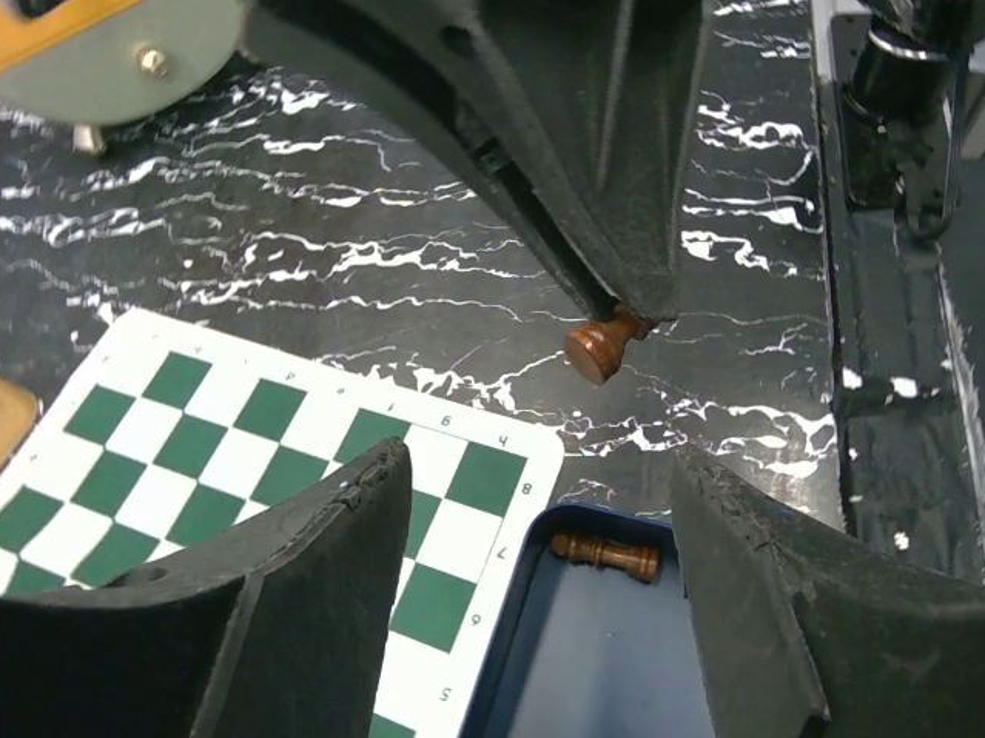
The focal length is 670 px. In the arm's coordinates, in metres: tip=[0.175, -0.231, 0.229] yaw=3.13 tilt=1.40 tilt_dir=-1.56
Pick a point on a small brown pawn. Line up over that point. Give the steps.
Small brown pawn: at (581, 549)
Going straight down, the gripper lands at: (582, 620)
Gap right in the image: about 0.001 m
Gap up in the image: about 0.032 m
Image right, in the arm's axes = (cos(yaw), sin(yaw)) = (cos(3.13), sin(3.13)) = (-1.000, 0.012)
Image up, in the arm's axes = (-sin(yaw), cos(yaw)) = (-0.012, -1.000)
Move = gap right * image right + gap up * image up = 0.001 * (-1.000, 0.012) + 0.032 * (-0.012, -1.000) = (-0.001, -0.032) m
New position = tip + move = (0.175, -0.231) + (-0.001, -0.032) = (0.174, -0.263) m
Distance to move = sqrt((-0.001)^2 + (-0.032)^2) = 0.032 m
Already lined up (within 0.02 m)? 0.032 >= 0.02, so no
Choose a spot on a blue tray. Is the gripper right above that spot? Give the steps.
Blue tray: at (591, 675)
Going straight down, the gripper lands at: (582, 620)
Gap right in the image: about 0.003 m
Gap up in the image: about -0.026 m
Image right, in the arm's axes = (cos(yaw), sin(yaw)) = (cos(3.13), sin(3.13)) = (-1.000, 0.012)
Image up, in the arm's axes = (-sin(yaw), cos(yaw)) = (-0.012, -1.000)
Move = gap right * image right + gap up * image up = 0.003 * (-1.000, 0.012) + (-0.026) * (-0.012, -1.000) = (-0.003, 0.026) m
New position = tip + move = (0.175, -0.231) + (-0.003, 0.026) = (0.172, -0.205) m
Distance to move = sqrt((-0.003)^2 + 0.026^2) = 0.026 m
Lined up (within 0.02 m)? 0.026 >= 0.02, so no
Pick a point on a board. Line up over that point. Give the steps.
Board: at (199, 422)
Going straight down, the gripper lands at: (582, 620)
Gap right in the image: about -0.237 m
Gap up in the image: about 0.119 m
Image right, in the arm's axes = (cos(yaw), sin(yaw)) = (cos(3.13), sin(3.13)) = (-1.000, 0.012)
Image up, in the arm's axes = (-sin(yaw), cos(yaw)) = (-0.012, -1.000)
Move = gap right * image right + gap up * image up = -0.237 * (-1.000, 0.012) + 0.119 * (-0.012, -1.000) = (0.236, -0.122) m
New position = tip + move = (0.175, -0.231) + (0.236, -0.122) = (0.411, -0.353) m
Distance to move = sqrt(0.236^2 + (-0.122)^2) = 0.266 m
Already lined up (within 0.02 m)? 0.266 >= 0.02, so no
